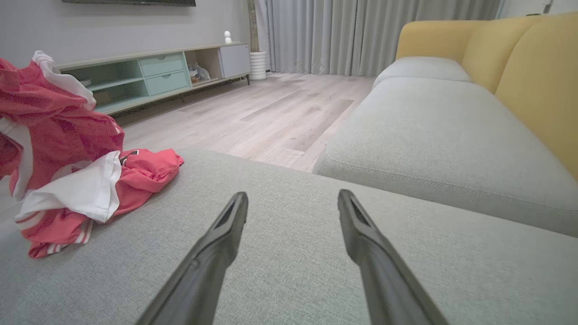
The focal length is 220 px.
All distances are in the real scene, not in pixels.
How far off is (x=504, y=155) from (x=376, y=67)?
10.705 ft

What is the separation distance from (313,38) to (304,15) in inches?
13.24

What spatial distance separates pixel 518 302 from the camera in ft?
0.650

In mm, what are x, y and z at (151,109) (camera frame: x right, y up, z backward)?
(-1402, 731, -2241)

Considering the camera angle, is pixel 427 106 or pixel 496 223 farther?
pixel 427 106

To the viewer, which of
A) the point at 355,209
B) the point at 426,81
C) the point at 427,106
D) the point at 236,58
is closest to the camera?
the point at 355,209

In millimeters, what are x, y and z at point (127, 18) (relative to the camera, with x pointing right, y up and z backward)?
(-1415, 1422, -1869)

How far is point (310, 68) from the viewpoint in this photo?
3.636 metres

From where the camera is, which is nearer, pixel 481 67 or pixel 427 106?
pixel 427 106

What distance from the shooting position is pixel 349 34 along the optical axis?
316.0 centimetres

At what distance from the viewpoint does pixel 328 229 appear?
0.943 ft

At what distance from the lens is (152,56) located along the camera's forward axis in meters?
1.837

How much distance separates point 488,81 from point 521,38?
0.270m

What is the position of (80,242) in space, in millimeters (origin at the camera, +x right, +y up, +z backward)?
(-277, -80, -285)

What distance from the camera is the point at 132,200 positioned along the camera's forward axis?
0.341 meters

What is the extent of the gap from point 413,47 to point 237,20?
224.9 cm

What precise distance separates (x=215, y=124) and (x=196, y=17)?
1.573m

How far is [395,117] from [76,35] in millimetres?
2324

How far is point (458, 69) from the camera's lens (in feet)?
5.133

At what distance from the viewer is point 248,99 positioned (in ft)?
7.822

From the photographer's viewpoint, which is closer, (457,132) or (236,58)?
(457,132)

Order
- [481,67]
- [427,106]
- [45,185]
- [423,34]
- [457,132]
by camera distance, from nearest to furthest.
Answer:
1. [45,185]
2. [457,132]
3. [427,106]
4. [481,67]
5. [423,34]

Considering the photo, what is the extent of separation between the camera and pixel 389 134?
0.588 meters
